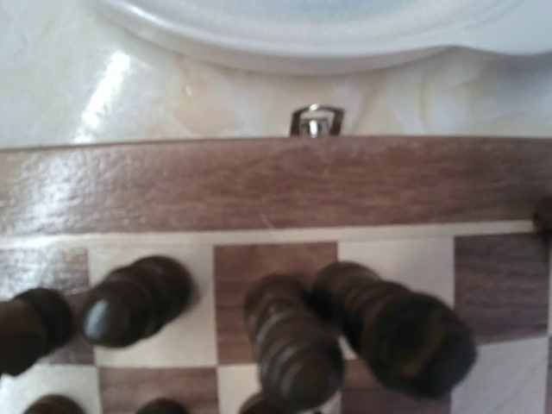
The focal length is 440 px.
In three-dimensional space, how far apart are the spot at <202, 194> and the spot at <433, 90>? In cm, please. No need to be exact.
Around 8 cm.
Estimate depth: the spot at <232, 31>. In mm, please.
114 mm from the camera.
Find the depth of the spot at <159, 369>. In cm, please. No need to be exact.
About 10 cm from the camera.
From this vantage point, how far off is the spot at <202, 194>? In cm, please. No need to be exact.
Looks like 11 cm.
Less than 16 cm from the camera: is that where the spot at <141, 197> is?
Yes.
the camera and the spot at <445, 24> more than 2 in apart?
Yes.
